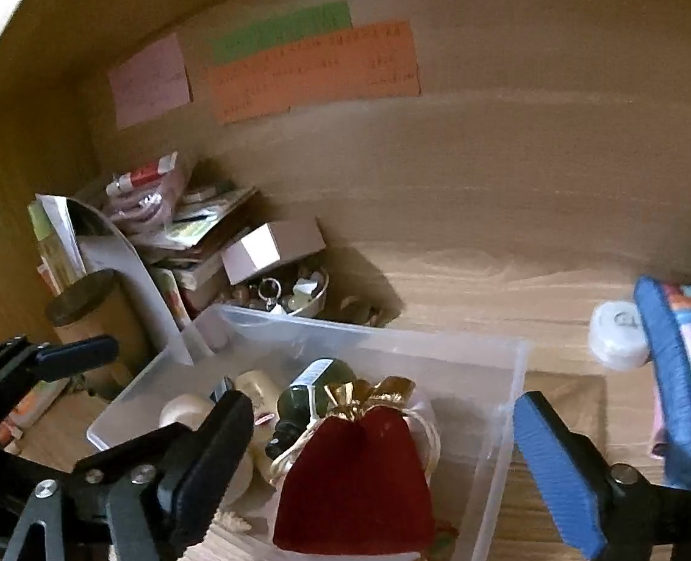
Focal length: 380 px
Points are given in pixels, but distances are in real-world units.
<question>Measure the straight-line distance from point x=622, y=334 to point x=636, y=167.</question>
<answer>Approx. 14 cm.</answer>
<question>how far is point x=544, y=329 from point x=599, y=21 in real life</question>
<answer>Approx. 27 cm.</answer>
<question>Estimate the distance that separates point x=596, y=23 and point x=105, y=431.</question>
<answer>Approx. 46 cm.</answer>
<question>Which object lies further away from the lens, point x=599, y=21 or point x=622, y=334?</question>
<answer>Point x=622, y=334.</answer>
<question>Pick the nearer of point x=544, y=329 and point x=636, y=167.</question>
<answer>Point x=636, y=167.</answer>
<question>Range to point x=596, y=23?</question>
<answer>Approx. 18 cm.</answer>
<question>How far does point x=596, y=262 lie from the point of view of this shot?</question>
<answer>Approx. 27 cm.</answer>
<question>Camera distance of point x=105, y=431?</question>
<answer>Approx. 21 cm.</answer>
